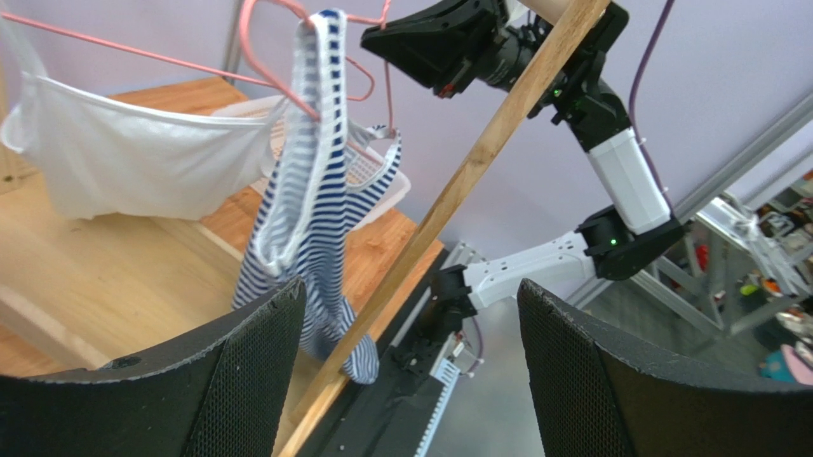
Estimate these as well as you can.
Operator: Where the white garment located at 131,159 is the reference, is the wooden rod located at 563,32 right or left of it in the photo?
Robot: Right.
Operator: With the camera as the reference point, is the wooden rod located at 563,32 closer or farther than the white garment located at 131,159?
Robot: Closer.
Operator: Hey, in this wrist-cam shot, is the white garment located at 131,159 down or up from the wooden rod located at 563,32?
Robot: Down.
